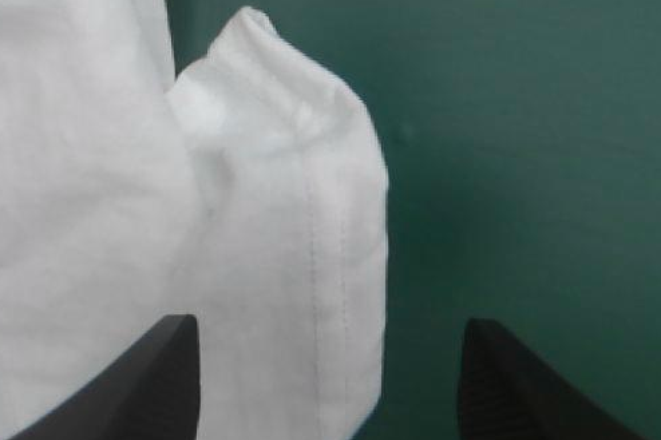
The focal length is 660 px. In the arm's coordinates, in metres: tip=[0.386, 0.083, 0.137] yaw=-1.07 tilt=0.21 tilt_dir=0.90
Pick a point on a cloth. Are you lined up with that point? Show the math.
Cloth: at (87, 194)
Spot straight below the gripper: (339, 302)
Gap right in the picture ≈ -0.061 m
Gap up in the picture ≈ 0.023 m
Picture right, in the arm's axes = (cos(yaw), sin(yaw)) = (cos(-1.07), sin(-1.07)) = (0.480, -0.877)
Picture up, in the arm's axes = (-sin(yaw), cos(yaw)) = (0.877, 0.480)
Move = gap right · picture right + gap up · picture up = -0.061 · (0.480, -0.877) + 0.023 · (0.877, 0.480) = (-0.009, 0.065) m
New position = tip + move = (0.386, 0.083) + (-0.009, 0.065) = (0.377, 0.148) m
Distance to move = √((-0.009)² + 0.065²) = 0.066 m
Lined up (within 0.02 m)? 0.066 ≥ 0.02, so no
